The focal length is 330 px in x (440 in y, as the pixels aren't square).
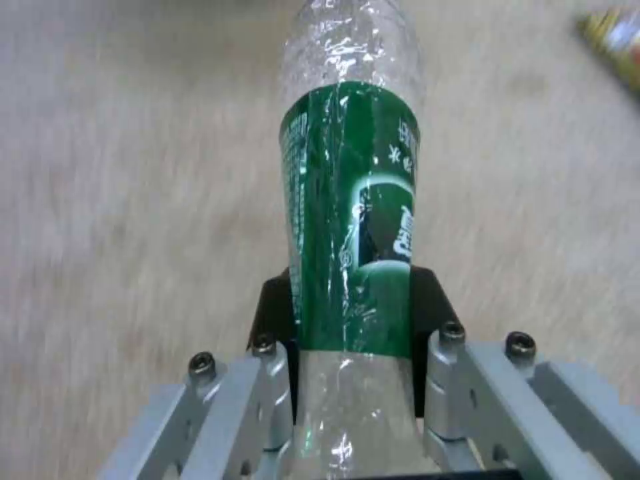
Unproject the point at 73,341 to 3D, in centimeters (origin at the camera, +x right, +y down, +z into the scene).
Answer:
(-13.0, 4.1, 17.3)

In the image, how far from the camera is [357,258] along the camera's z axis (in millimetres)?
97

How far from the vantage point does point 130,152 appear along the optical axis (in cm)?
22.4

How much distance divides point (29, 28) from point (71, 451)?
25.0cm

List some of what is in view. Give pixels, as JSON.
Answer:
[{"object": "clear green-labelled bottle", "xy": [350, 221]}]

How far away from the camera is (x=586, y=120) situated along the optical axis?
30.0 cm

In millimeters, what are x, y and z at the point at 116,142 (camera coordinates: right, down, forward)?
(-139, -49, 226)

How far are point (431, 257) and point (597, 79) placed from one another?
0.26m

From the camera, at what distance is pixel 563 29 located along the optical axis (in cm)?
35.6

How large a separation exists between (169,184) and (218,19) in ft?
0.46

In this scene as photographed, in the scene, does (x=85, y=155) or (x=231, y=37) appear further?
(x=231, y=37)

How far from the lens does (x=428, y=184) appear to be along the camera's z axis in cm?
24.6

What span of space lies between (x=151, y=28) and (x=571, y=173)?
362mm

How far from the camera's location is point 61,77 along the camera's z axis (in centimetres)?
24.3

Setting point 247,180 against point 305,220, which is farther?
point 247,180

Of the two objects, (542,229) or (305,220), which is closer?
(305,220)

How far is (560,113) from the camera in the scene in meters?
0.30

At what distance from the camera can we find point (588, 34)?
35.7 cm
